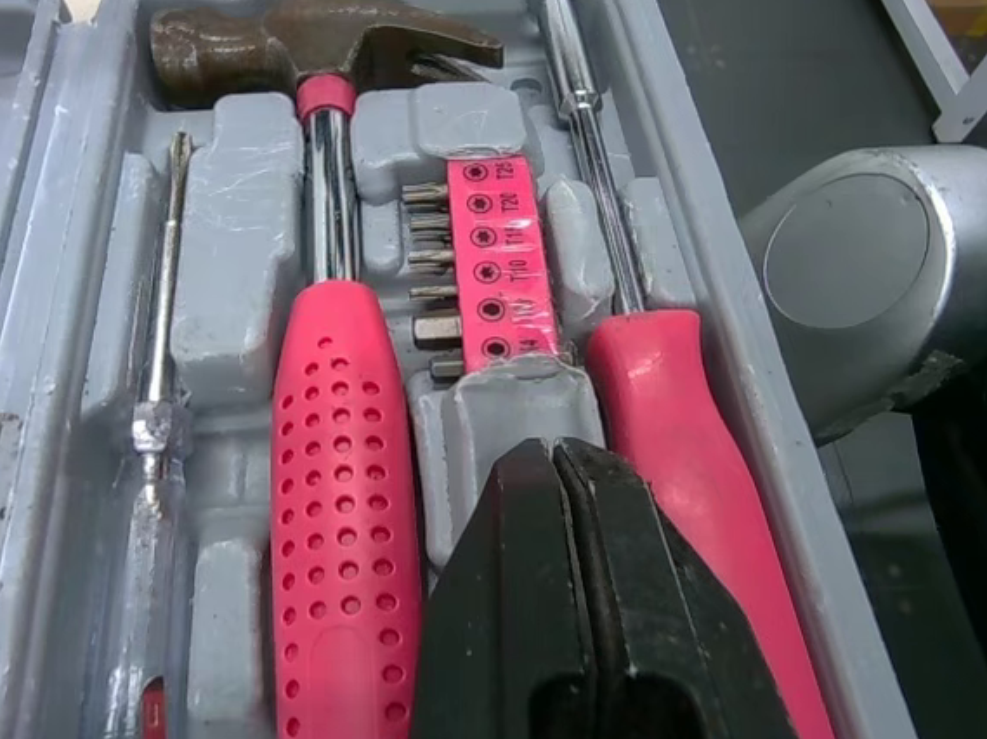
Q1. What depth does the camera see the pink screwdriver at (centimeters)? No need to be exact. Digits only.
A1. 10

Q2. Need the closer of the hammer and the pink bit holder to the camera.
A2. hammer

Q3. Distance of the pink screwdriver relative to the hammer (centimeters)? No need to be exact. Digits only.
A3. 5

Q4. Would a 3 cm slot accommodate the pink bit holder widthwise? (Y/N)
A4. Y

